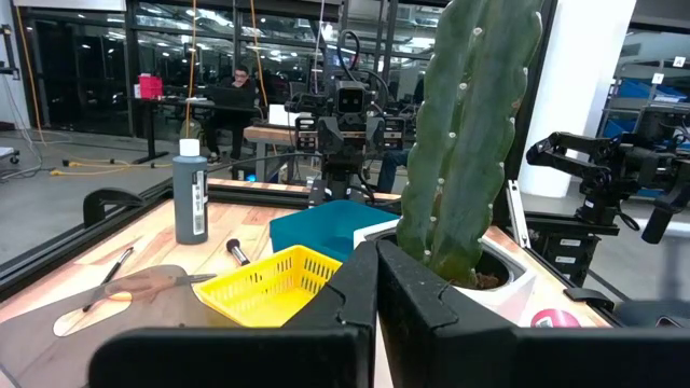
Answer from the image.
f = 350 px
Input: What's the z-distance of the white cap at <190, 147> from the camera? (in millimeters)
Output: About 534 mm from the camera.
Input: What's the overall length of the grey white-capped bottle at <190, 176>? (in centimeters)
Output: Around 16.4 cm long.
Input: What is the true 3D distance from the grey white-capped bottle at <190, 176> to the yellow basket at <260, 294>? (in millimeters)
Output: Straight line: 236 mm.
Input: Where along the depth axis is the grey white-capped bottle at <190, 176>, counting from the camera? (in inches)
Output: Close to 21.0 in.
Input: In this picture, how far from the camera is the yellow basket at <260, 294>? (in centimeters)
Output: About 41.0 cm from the camera.
